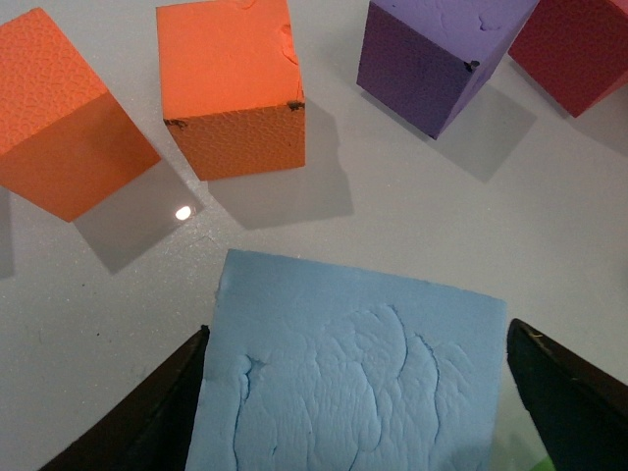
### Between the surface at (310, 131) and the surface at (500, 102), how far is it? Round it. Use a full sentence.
The surface at (310, 131) lies at a distance from the surface at (500, 102) of about 12 centimetres.

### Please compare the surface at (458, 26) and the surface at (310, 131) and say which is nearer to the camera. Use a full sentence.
From the camera's viewpoint, the closer of the surface at (458, 26) and the surface at (310, 131) is the surface at (458, 26).

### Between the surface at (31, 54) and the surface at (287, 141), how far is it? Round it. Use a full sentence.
A straight line from the surface at (287, 141) to the surface at (31, 54) would be 11 centimetres long.

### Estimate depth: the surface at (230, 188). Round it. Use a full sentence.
The surface at (230, 188) is at a depth of 22 centimetres.

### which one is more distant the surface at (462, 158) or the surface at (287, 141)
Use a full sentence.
Of the surface at (462, 158) and the surface at (287, 141), the one sitting further away is the surface at (462, 158).

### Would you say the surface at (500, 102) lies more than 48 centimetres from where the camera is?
no

